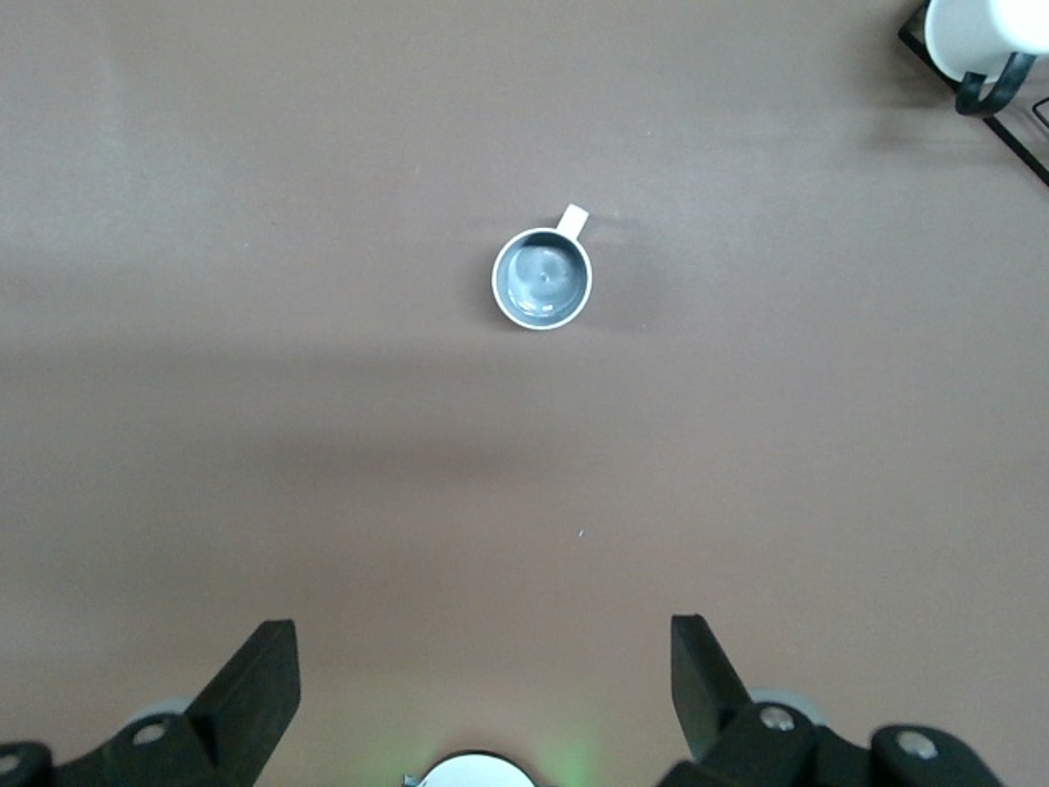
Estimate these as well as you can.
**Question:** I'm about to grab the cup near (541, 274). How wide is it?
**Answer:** Approx. 89 mm.

